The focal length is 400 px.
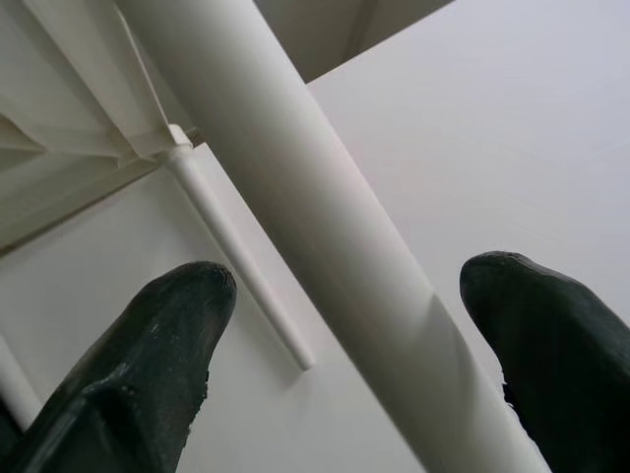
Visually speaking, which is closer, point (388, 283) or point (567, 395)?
point (567, 395)

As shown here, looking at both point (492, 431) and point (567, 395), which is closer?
point (567, 395)

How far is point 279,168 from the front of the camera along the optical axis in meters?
0.08

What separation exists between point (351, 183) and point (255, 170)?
2.1 centimetres

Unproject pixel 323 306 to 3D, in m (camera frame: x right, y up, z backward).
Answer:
(0.002, -0.017, -0.088)

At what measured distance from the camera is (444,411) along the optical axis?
8.3 centimetres

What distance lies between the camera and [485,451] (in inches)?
3.28

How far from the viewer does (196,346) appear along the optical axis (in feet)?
0.25

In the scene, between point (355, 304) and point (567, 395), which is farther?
point (355, 304)

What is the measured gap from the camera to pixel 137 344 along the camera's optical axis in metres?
0.06

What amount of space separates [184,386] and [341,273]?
1.44 inches

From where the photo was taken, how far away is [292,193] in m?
0.08

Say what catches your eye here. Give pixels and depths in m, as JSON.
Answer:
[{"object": "leg", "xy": [316, 226], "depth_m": 0.082}]

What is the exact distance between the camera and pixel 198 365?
0.08 meters

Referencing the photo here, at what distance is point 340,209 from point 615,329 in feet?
0.17

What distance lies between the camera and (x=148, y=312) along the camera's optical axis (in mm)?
67

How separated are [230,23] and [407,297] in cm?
6.7

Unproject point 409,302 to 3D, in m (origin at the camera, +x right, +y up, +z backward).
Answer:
(0.021, -0.015, -0.085)
